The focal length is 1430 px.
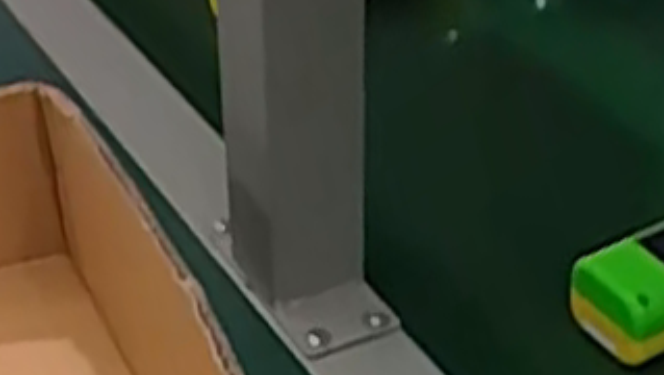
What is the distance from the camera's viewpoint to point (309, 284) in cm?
54.4

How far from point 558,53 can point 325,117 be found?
433 millimetres

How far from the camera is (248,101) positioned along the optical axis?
50.8 cm

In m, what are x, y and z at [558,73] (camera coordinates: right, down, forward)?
(0.148, -0.074, 0.929)

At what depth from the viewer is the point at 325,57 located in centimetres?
49.5

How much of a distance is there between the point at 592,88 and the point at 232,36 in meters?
0.509

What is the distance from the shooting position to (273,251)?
1.758 feet

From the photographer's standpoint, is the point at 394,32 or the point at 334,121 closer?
the point at 334,121

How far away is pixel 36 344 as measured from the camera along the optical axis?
521 mm

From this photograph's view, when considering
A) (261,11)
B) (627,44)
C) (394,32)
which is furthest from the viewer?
(627,44)

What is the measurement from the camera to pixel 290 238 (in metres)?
0.531

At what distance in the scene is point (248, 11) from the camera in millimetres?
488

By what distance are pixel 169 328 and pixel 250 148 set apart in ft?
0.398

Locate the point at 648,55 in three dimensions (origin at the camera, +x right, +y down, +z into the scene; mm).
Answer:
(223, -93, 1002)

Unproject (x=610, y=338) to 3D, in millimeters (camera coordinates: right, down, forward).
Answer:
(102, 55, 520)

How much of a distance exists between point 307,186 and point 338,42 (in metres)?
0.056

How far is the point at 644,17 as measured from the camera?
0.981 m

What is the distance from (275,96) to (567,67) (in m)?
0.469

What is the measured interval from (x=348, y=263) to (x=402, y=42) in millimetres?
311

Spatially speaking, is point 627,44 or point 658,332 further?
point 627,44

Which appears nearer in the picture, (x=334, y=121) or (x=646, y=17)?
(x=334, y=121)

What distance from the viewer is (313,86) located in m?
0.500

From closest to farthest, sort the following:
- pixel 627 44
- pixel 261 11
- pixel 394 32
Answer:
pixel 261 11
pixel 394 32
pixel 627 44
